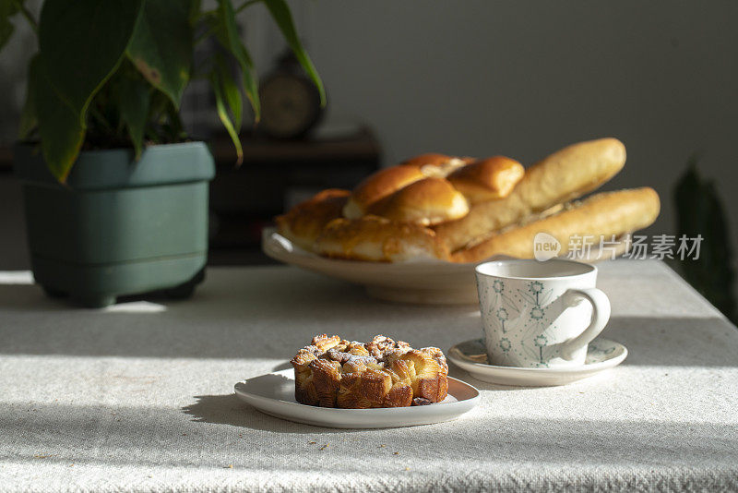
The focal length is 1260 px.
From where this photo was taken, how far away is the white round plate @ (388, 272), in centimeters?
115.5
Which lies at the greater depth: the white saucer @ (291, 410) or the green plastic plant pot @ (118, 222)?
green plastic plant pot
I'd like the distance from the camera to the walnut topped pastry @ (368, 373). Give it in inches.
34.3
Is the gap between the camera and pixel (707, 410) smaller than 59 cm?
No
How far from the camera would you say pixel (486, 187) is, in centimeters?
120.8
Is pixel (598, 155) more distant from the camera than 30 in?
Yes
